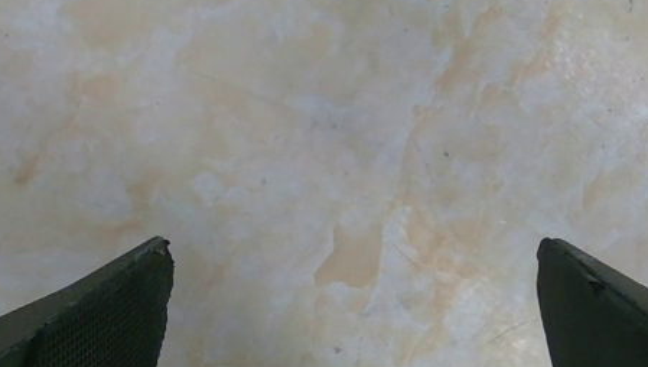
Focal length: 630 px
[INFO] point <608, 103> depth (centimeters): 30.2
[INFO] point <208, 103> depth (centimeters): 31.4
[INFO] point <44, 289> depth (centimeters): 31.8
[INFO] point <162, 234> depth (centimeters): 31.5
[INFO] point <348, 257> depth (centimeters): 30.8
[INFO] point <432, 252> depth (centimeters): 30.6
